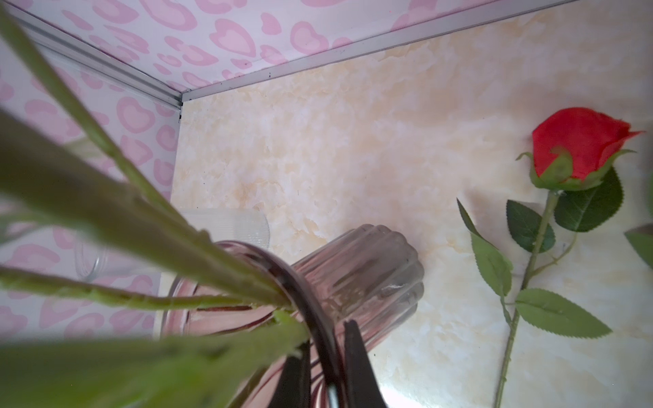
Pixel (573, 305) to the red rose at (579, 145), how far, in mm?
108 mm
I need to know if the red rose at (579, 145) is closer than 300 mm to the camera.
yes
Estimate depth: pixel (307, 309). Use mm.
86 mm
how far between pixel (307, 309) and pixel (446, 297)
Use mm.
210 mm
